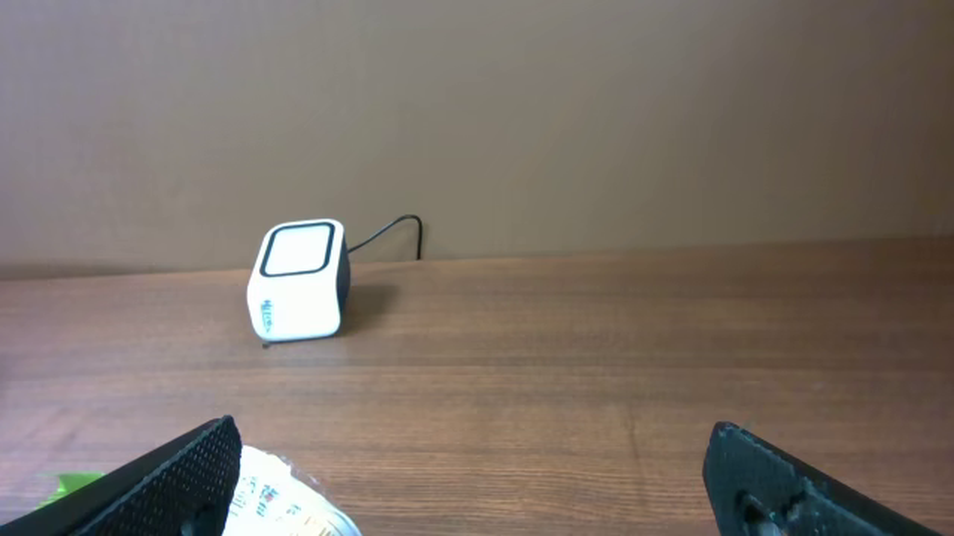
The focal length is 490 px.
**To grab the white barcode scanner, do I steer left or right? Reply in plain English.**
For the white barcode scanner, it's left.

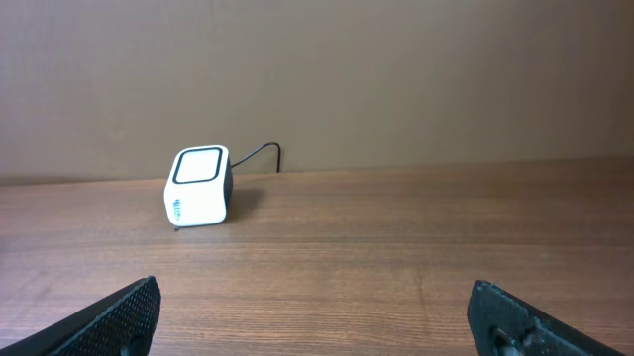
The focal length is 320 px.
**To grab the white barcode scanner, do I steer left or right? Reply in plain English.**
For the white barcode scanner, it's left.

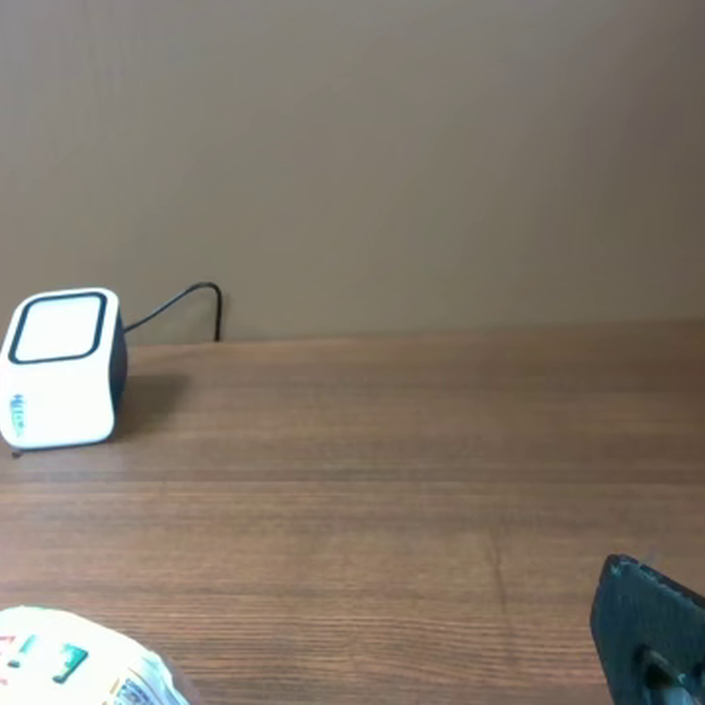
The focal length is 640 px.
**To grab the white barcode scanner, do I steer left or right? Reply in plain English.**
For the white barcode scanner, it's left.

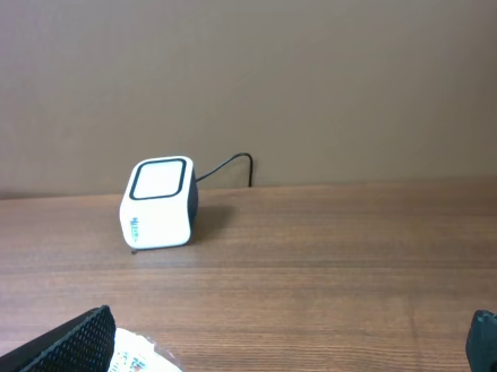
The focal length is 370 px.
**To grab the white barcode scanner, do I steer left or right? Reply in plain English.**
For the white barcode scanner, it's left.

